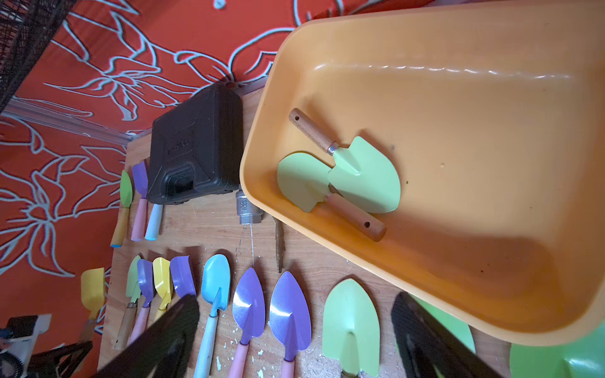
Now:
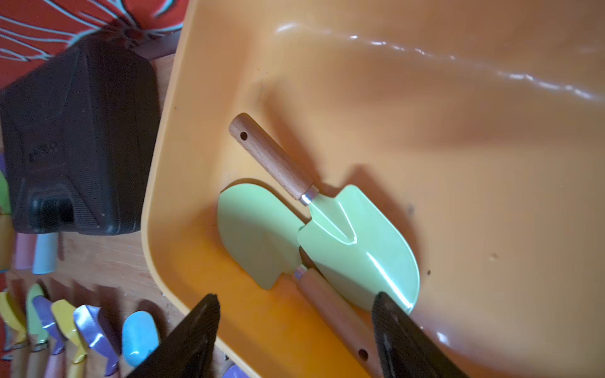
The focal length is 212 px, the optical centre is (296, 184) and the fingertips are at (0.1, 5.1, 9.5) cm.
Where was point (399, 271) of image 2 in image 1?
[388, 184]
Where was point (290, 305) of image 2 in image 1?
[323, 219]
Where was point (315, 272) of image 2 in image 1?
[337, 195]
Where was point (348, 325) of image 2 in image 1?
[357, 213]
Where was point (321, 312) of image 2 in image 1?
[341, 212]
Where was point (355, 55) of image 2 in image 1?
[357, 74]
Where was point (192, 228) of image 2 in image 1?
[263, 179]
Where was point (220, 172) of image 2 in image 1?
[279, 150]
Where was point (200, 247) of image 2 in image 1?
[268, 191]
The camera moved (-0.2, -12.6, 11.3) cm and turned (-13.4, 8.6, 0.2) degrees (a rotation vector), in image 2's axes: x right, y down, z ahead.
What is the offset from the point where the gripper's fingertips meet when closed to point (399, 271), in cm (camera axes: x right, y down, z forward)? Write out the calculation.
Match in image 1: (388, 184)
Lens distortion: small
Without the rotation = (388, 184) rotated by (13.4, -8.6, -0.2) degrees = (354, 134)
Disparity in y = 134 - 271 = -137 px
Pixels from centre = 134 - 184 = -50 px
Depth = (focal length · move down - pixels from centre · move ahead) / disparity = (212 · (-12.6) - (-50) · 11.3) / (-137) = (-2671.2 - (-565)) / (-137) = -2106.2 / (-137) = 15.4 cm
Right of the camera ≈ 7.5 cm
Down from the camera ≈ 5.9 cm
Offset = (right, down, depth) - fingertips = (7.5, 5.9, 15.4) - (0.1, 5.1, 9.5) = (7.4, 0.8, 5.9) cm
Is that point where the fingertips would close? no
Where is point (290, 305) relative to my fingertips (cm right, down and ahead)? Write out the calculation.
Match in image 1: (323, 219)
Lens distortion: small
Without the rotation = (323, 219) rotated by (13.4, -8.6, -0.2) degrees = (291, 169)
Disparity in y = 169 - 305 = -136 px
Pixels from centre = 169 - 184 = -15 px
Depth = (focal length · move down - pixels from centre · move ahead) / disparity = (212 · (-12.6) - (-15) · 11.3) / (-136) = (-2671.2 - (-169.5)) / (-136) = -2501.7 / (-136) = 18.4 cm
Right of the camera ≈ -0.5 cm
Down from the camera ≈ 9.8 cm
Offset = (right, down, depth) - fingertips = (-0.5, 9.8, 18.4) - (0.1, 5.1, 9.5) = (-0.6, 4.7, 8.9) cm
Is that point where the fingertips would close? no
